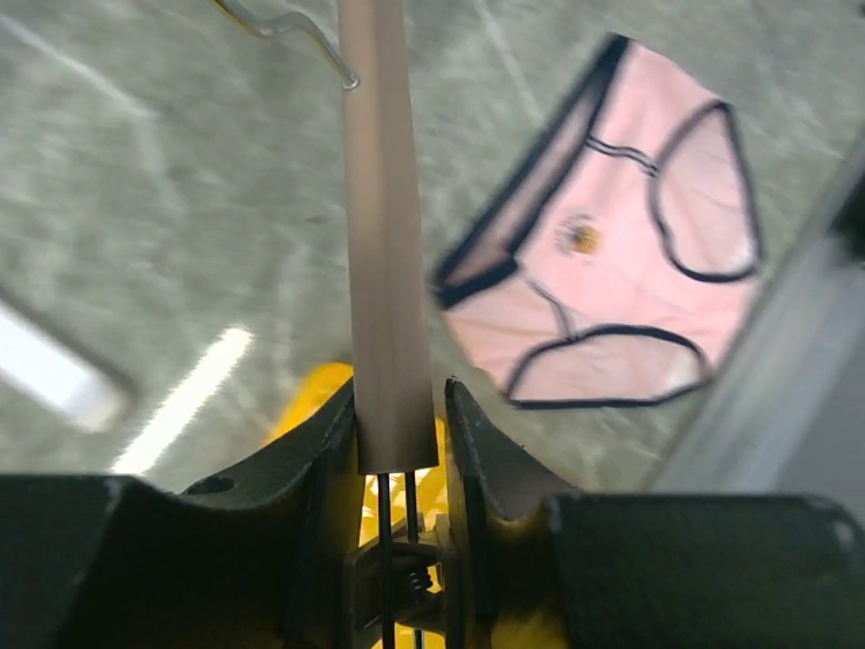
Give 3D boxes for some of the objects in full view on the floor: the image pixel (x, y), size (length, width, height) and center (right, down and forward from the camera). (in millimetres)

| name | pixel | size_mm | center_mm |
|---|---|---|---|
| pink underwear | [619, 264] | [300, 221, 36] | [161, -60, 397] |

